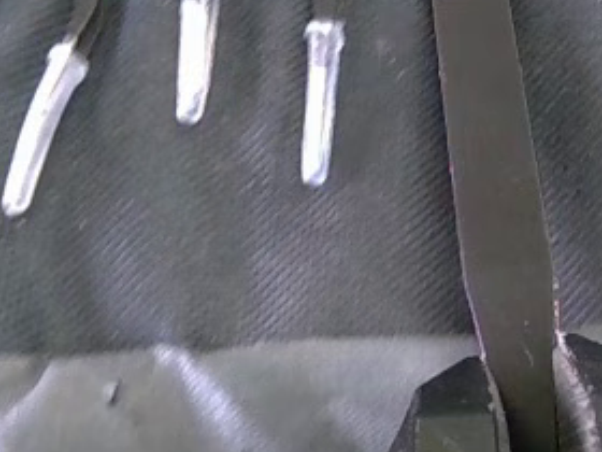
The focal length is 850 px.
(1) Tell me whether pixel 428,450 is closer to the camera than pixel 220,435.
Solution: yes
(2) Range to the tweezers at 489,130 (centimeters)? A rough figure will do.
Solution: 11 cm
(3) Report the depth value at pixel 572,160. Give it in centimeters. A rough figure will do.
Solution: 12 cm
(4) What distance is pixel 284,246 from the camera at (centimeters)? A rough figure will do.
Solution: 12 cm
